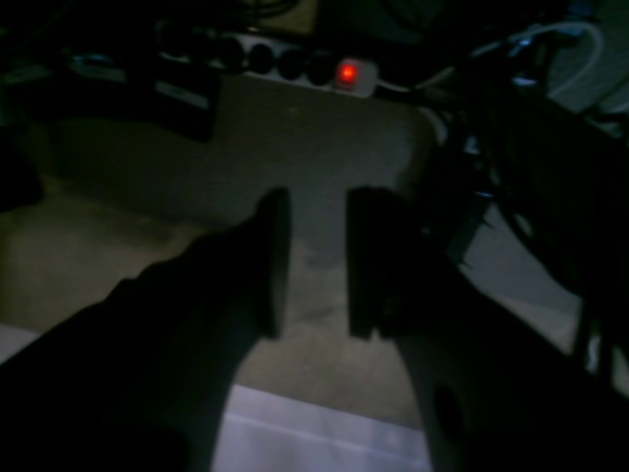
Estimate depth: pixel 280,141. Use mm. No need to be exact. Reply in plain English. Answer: Its depth is about 590 millimeters.
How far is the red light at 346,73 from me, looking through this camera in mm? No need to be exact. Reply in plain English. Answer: That's 444 millimeters.
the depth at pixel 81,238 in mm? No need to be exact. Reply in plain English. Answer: The depth is 782 millimeters.
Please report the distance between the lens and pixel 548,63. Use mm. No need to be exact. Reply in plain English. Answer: Maybe 434 millimeters.
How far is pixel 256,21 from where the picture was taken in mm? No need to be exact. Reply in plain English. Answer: 492 millimeters.
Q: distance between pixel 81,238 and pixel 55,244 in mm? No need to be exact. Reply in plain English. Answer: Somewhere around 79 millimeters.
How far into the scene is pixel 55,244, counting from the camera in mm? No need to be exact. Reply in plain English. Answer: Estimated at 806 millimeters.
